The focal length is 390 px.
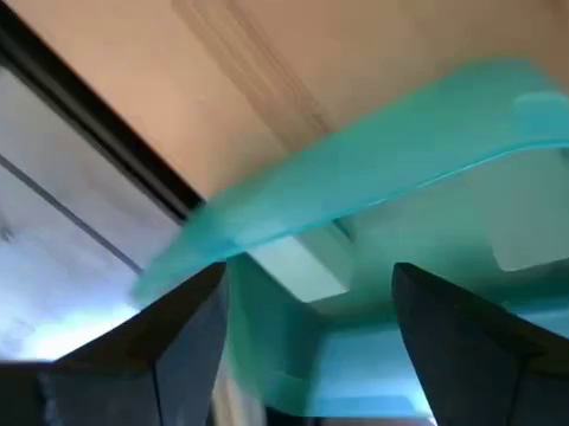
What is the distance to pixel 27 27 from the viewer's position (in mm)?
184

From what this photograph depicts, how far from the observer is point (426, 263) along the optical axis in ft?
0.64

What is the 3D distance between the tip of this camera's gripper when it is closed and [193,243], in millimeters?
80

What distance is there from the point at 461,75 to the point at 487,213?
0.06 metres

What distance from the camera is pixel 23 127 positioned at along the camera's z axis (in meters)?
0.90

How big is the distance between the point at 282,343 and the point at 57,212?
1049mm

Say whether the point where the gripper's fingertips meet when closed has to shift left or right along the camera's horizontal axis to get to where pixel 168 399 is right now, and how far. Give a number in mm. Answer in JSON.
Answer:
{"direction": "left", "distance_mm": 27}

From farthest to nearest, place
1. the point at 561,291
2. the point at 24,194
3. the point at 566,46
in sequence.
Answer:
the point at 24,194, the point at 561,291, the point at 566,46

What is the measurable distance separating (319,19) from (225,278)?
107mm

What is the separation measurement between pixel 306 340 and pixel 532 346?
20.3 centimetres

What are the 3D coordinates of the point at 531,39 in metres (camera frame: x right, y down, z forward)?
(0.083, -0.058, 0.128)

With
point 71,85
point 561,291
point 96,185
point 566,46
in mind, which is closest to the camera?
point 566,46

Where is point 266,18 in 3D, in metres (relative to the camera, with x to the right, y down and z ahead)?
(-0.007, -0.076, 0.148)

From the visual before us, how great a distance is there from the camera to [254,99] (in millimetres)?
176

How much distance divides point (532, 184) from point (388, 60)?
0.08 meters

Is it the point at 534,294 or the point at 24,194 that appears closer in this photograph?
the point at 534,294

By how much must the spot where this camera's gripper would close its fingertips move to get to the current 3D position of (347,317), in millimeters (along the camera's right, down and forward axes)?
(30, 48, 135)

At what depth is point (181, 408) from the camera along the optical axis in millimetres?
64

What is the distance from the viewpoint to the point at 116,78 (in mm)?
190

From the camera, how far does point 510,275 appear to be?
186mm

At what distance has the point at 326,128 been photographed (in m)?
0.18

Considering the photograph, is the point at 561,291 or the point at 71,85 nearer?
the point at 561,291

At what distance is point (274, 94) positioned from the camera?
0.560 feet

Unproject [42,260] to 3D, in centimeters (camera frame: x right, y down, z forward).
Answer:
(-80.0, 15.8, 125.4)

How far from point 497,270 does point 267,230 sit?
4.87 inches

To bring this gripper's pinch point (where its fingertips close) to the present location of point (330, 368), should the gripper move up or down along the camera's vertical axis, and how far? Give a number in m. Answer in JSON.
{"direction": "down", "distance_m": 0.076}

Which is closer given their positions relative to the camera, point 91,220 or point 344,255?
point 344,255
